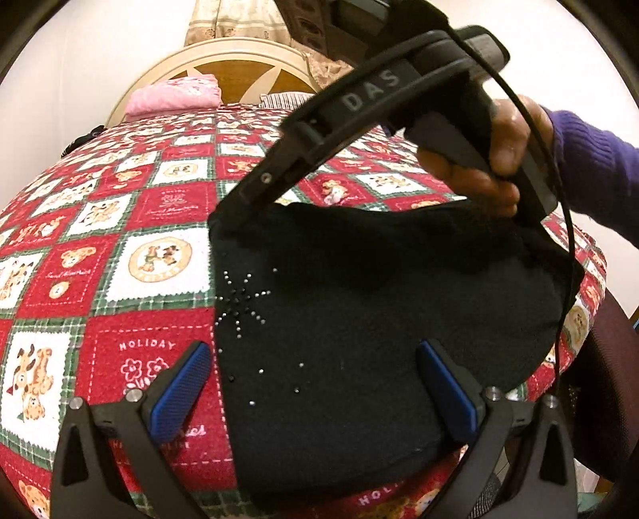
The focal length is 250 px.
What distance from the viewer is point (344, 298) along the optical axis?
4.73 inches

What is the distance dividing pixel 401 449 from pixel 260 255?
12.0 centimetres

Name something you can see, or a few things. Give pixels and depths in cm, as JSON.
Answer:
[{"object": "quilt", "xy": [132, 223], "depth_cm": 17.4}]

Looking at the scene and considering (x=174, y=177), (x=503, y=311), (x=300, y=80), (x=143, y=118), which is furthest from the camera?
(x=300, y=80)

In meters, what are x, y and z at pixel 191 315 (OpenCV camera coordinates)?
(-0.064, 0.023, 0.117)

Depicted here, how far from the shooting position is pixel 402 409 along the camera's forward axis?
86 millimetres

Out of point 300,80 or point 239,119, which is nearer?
point 239,119

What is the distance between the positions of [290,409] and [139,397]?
0.058m

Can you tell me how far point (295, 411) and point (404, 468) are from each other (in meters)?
0.052

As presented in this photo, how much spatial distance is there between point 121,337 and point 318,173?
0.934ft

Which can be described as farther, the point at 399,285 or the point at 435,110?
the point at 399,285

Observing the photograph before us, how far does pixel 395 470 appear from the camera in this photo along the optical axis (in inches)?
2.72

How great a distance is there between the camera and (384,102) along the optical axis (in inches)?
2.46

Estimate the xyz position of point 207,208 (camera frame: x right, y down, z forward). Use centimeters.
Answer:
(-9.7, -5.9, 20.6)

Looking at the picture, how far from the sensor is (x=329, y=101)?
65 millimetres

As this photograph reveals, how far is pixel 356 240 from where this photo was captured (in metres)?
0.144

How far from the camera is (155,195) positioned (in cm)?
21.5

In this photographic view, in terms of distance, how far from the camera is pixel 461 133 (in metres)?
0.093
